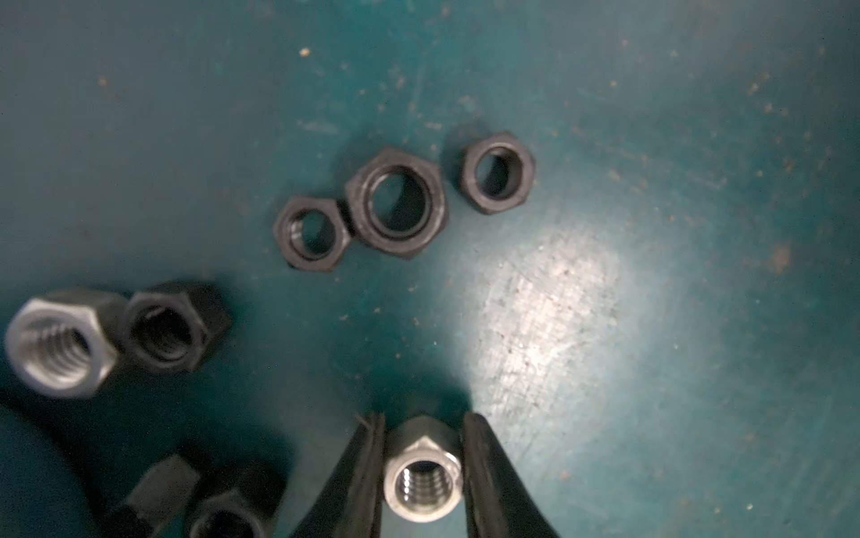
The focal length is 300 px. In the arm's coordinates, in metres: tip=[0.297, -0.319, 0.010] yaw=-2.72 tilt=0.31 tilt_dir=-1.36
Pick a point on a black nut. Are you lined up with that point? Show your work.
Black nut: at (503, 146)
Going straight down, the gripper lands at: (425, 431)
Gap right in the image ≈ 0.019 m
Gap up in the image ≈ 0.079 m
Image right, in the arm's axes = (cos(yaw), sin(yaw)) = (cos(-2.72), sin(-2.72)) = (-0.912, -0.409)
Image up, in the arm's axes = (-sin(yaw), cos(yaw)) = (0.409, -0.912)
Move = gap right * image right + gap up * image up = 0.019 * (-0.912, -0.409) + 0.079 * (0.409, -0.912) = (0.015, -0.080) m
New position = tip + move = (0.297, -0.319) + (0.015, -0.080) = (0.312, -0.399) m
Distance to move = sqrt(0.015^2 + (-0.080)^2) = 0.081 m
Lined up (within 0.02 m)? 0.081 >= 0.02, so no
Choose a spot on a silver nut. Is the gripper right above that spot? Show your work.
Silver nut: at (309, 260)
Going straight down, the gripper lands at: (425, 431)
Gap right in the image ≈ -0.030 m
Gap up in the image ≈ 0.054 m
Image right, in the arm's axes = (cos(yaw), sin(yaw)) = (cos(-2.72), sin(-2.72)) = (-0.912, -0.409)
Image up, in the arm's axes = (-sin(yaw), cos(yaw)) = (0.409, -0.912)
Move = gap right * image right + gap up * image up = -0.030 * (-0.912, -0.409) + 0.054 * (0.409, -0.912) = (0.049, -0.037) m
New position = tip + move = (0.297, -0.319) + (0.049, -0.037) = (0.346, -0.356) m
Distance to move = sqrt(0.049^2 + (-0.037)^2) = 0.061 m
Lined up (within 0.02 m)? 0.061 >= 0.02, so no
